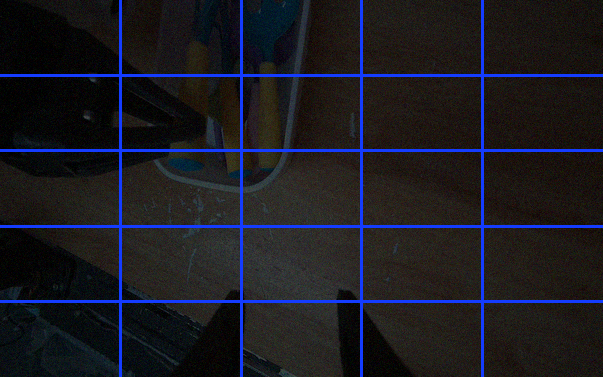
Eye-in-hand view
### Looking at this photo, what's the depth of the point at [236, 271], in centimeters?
28.1 centimeters

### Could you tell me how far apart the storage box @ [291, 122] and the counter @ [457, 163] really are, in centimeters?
18.3 centimeters

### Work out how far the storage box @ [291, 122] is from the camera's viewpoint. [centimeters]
20.0 centimeters

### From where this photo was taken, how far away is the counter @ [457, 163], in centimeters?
22.7 centimeters

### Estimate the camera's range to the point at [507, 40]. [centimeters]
21.8 centimeters

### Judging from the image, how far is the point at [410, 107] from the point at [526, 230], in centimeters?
16.4 centimeters

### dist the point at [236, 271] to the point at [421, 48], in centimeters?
33.5 centimeters

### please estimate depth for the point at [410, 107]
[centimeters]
23.8 centimeters

